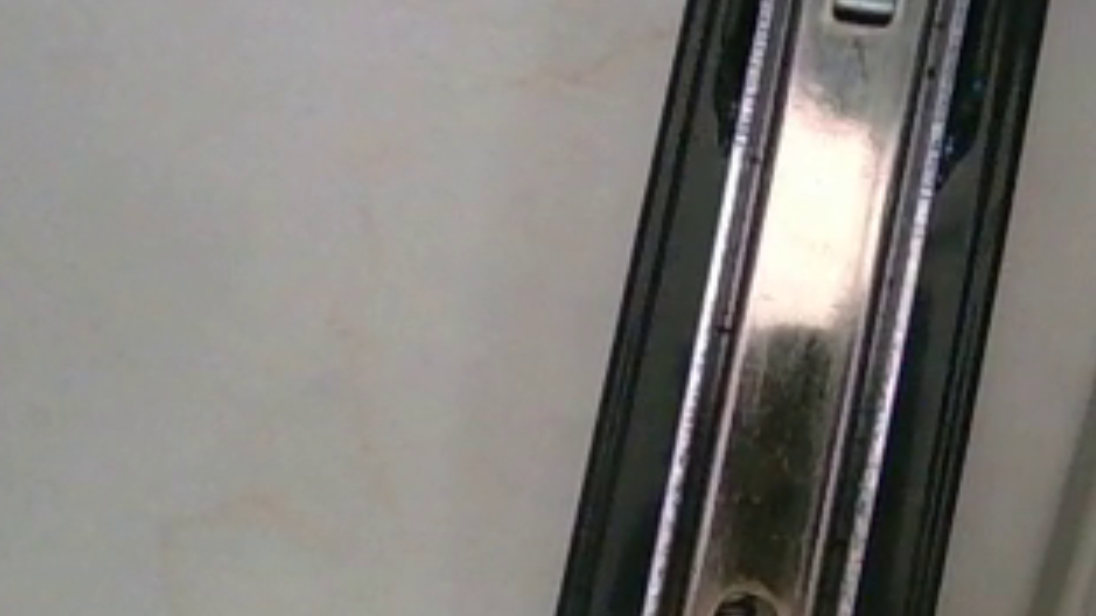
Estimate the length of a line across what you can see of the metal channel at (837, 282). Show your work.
True span ≈ 1.6 cm
Endpoints: (718, 259), (907, 296)
Span in pixels = √((907 - 718)² + (296 - 259)²) = 193 px
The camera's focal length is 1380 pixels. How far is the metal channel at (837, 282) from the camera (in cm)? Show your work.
Distance from the camera = focal length × true span / span in pixels = 1380 × 1.6 / 193 = 11.4 cm
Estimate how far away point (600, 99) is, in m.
0.138
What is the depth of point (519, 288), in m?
0.140
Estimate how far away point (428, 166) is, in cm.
14.1
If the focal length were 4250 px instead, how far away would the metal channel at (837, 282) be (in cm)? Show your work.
Distance from the camera = focal length × true span / span in pixels = 4250 × 1.6 / 193 = 35.2 cm
